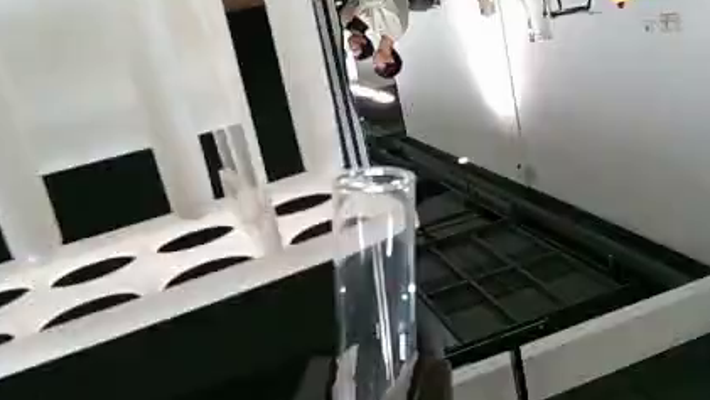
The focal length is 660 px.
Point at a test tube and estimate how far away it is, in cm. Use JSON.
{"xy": [373, 196], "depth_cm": 13.3}
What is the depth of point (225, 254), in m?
0.169
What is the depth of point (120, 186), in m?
1.231
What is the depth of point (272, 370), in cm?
140.1
